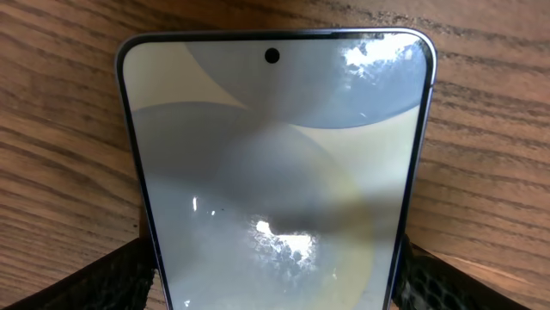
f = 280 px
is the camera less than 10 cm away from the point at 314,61 Yep.
